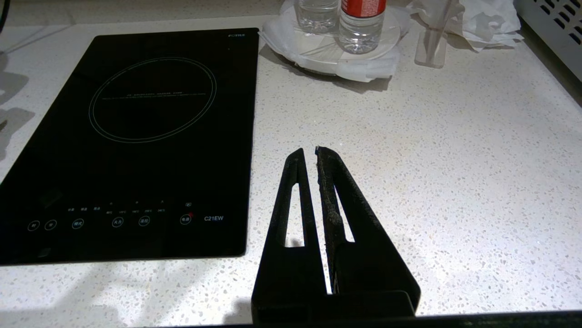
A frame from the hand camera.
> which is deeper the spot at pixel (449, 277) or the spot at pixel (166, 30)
The spot at pixel (166, 30)
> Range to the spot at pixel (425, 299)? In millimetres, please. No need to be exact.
Approximately 280 millimeters
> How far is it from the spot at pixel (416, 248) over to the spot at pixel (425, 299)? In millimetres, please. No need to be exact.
Approximately 51 millimeters
